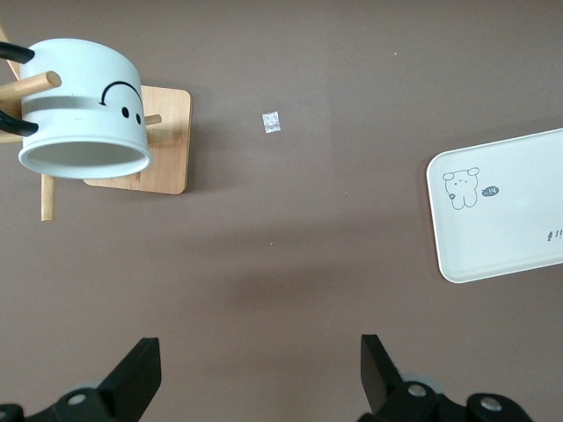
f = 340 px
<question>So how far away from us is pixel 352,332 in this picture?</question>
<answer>Around 58.1 cm.</answer>
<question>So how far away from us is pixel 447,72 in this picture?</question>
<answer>Around 52.4 cm.</answer>
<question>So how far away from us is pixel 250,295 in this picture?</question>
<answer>Around 57.0 cm.</answer>
